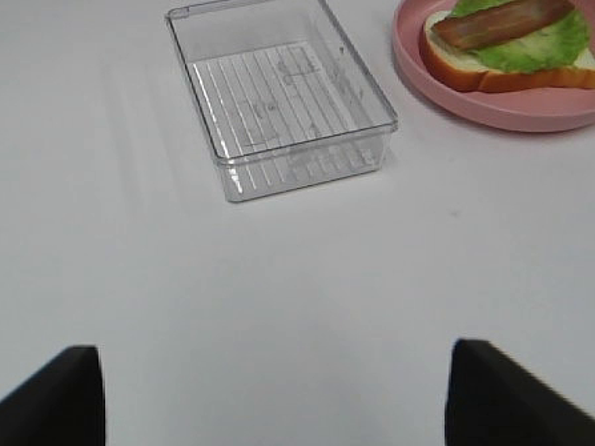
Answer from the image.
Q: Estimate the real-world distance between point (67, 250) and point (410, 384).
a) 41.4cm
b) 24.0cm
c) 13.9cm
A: b
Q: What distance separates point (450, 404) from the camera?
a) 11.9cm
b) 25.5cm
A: a
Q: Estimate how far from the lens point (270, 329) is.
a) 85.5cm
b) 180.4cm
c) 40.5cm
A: c
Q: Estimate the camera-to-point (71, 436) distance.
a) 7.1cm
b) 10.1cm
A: b
